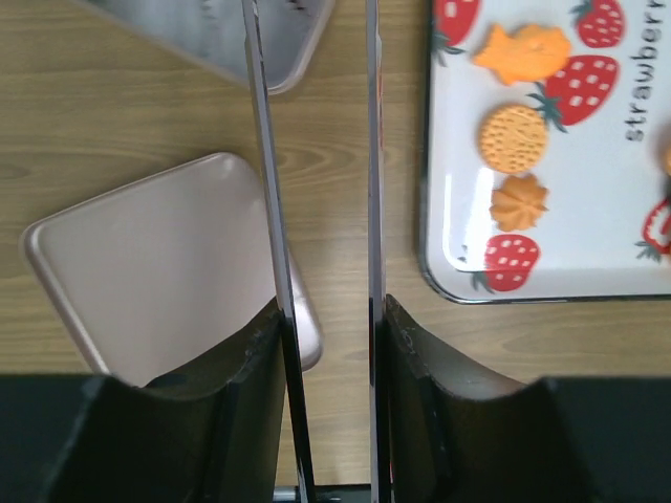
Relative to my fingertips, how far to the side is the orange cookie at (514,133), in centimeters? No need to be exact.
13 cm right
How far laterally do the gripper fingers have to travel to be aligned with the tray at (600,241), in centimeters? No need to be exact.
21 cm right
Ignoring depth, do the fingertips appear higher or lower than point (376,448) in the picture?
Higher
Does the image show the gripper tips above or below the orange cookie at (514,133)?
Below
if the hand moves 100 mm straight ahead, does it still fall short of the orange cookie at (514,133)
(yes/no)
Yes
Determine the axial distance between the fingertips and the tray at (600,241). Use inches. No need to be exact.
5 in
